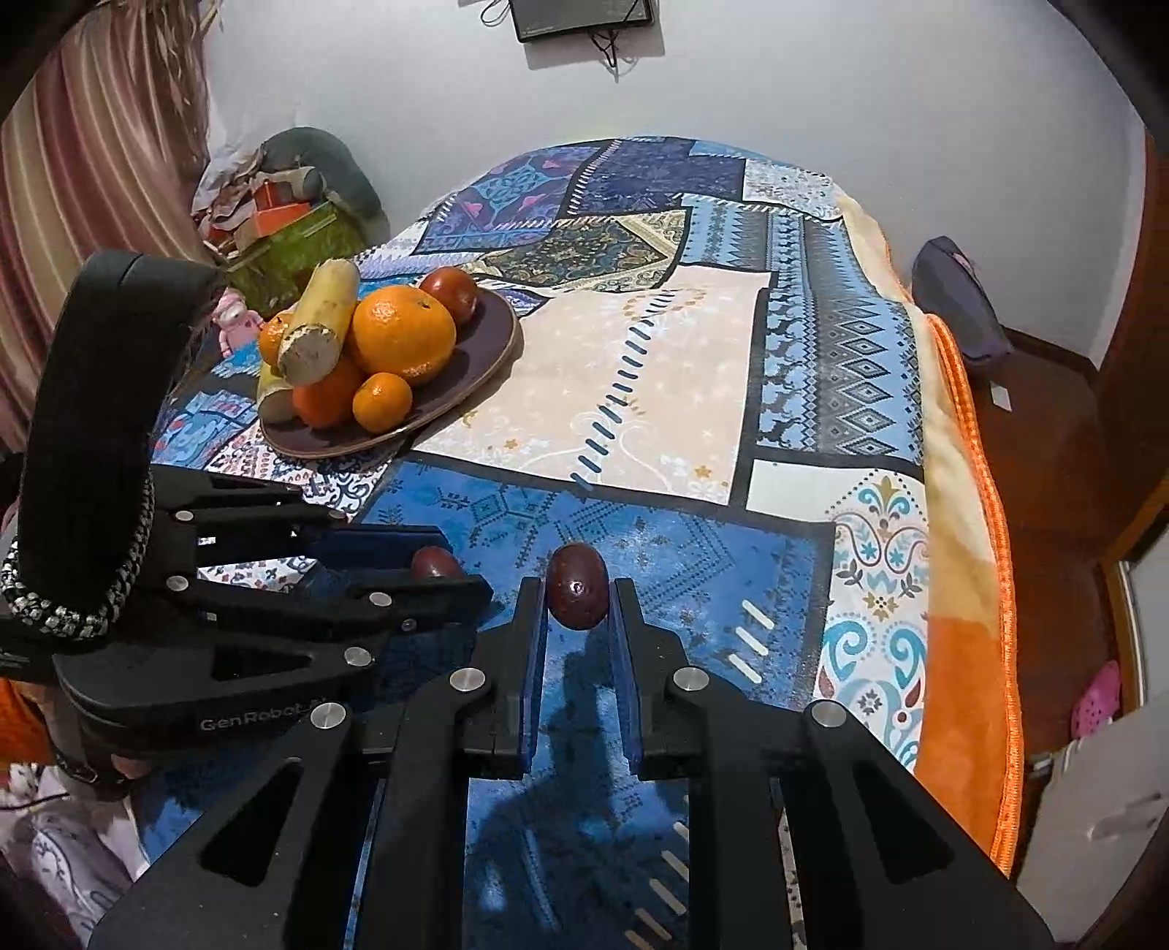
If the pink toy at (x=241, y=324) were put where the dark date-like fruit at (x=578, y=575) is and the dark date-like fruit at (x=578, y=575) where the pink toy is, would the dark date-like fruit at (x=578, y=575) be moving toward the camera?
No.
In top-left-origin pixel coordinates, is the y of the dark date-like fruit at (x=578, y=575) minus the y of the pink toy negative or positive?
Positive.
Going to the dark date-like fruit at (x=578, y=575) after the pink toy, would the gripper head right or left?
Right.
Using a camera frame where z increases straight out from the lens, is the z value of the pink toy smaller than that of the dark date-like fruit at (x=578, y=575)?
No.
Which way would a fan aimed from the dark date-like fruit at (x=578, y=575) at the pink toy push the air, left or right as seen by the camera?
Left.
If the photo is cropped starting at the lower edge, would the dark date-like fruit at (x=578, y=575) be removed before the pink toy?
Yes.
